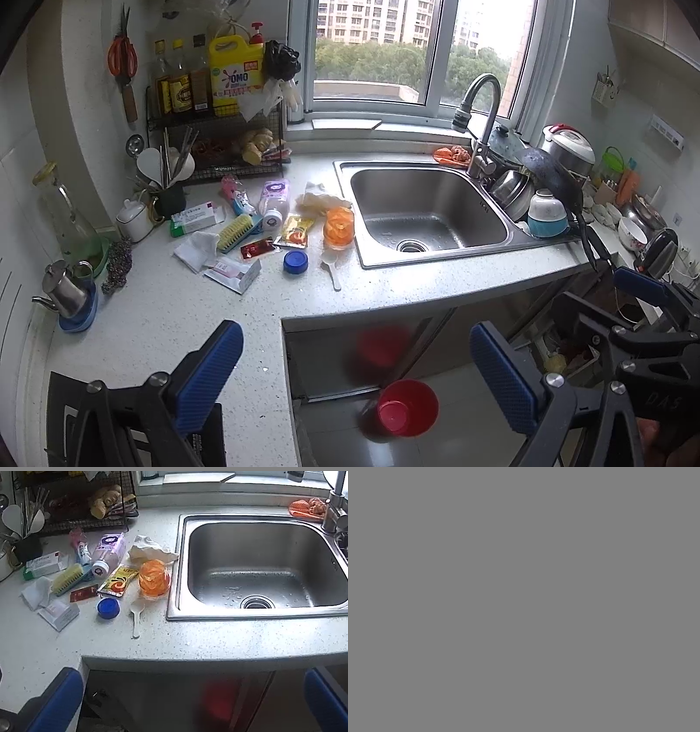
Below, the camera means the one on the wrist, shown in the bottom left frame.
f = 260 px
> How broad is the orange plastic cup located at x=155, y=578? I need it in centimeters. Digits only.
6.0
